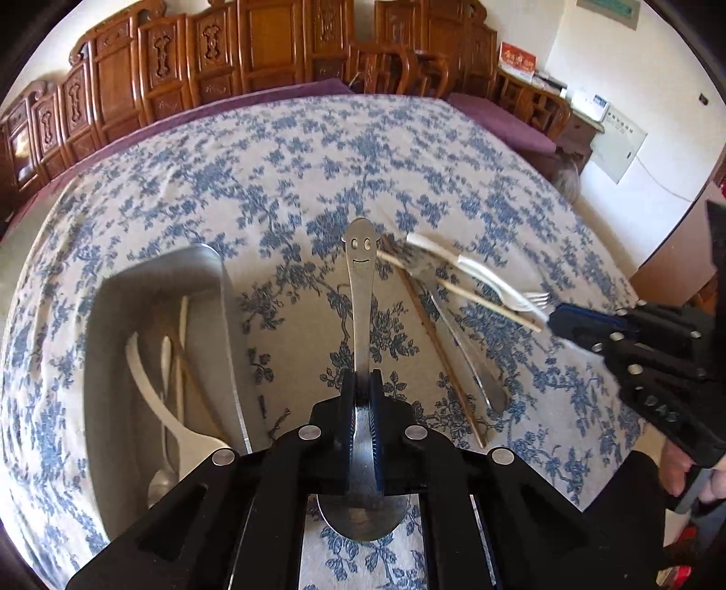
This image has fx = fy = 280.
As the crow flies, the white fork located at <493, 280> to the steel spoon located at <360, 291> is 18.1 cm.
The picture puts the white fork located at <493, 280> at a depth of 24.6 cm.
In this image, the depth of the steel spoon located at <360, 291> is roughly 11.8 cm.
The distance from pixel <255, 258> to pixel <534, 331> is 27.1 cm.
The z-distance from the camera to pixel <311, 322> is 21.3 cm.
Between pixel <197, 175> and pixel <499, 425>, the one lying at greater depth is pixel <197, 175>.
In camera coordinates, pixel <338, 350> has a depth of 20.4 cm.
From the viewpoint of this photo, pixel <255, 258> is 24.1 cm away.
